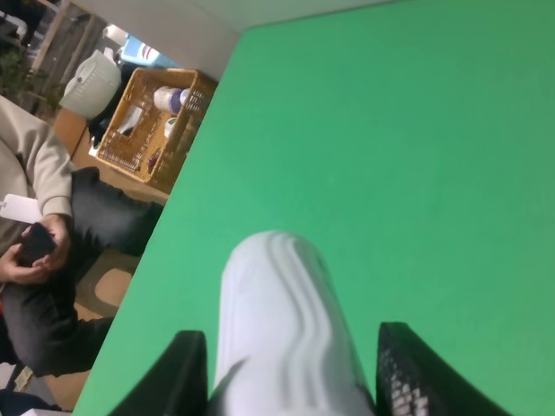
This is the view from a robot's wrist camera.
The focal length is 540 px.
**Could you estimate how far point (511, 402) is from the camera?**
Approx. 30.8 cm

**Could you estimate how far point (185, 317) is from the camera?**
Approx. 58.4 cm

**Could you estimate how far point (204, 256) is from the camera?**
Approx. 60.5 cm

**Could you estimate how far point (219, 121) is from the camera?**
Approx. 70.9 cm

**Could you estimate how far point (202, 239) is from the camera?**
Approx. 62.3 cm

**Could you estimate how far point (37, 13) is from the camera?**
Approx. 401.4 cm

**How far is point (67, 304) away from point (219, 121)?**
Approx. 81.3 cm

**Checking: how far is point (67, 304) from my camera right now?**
Approx. 130.8 cm

